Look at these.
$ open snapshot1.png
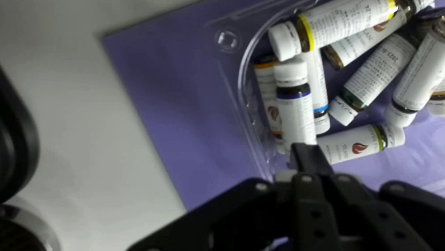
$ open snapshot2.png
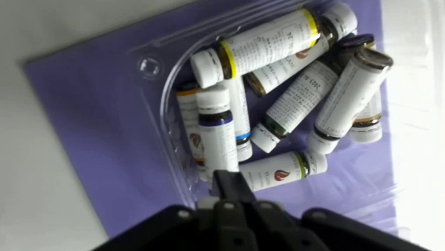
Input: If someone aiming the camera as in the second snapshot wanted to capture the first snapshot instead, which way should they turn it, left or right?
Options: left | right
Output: left
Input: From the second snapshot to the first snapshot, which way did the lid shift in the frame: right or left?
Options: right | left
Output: right
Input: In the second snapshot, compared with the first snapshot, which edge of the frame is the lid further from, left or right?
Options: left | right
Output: right
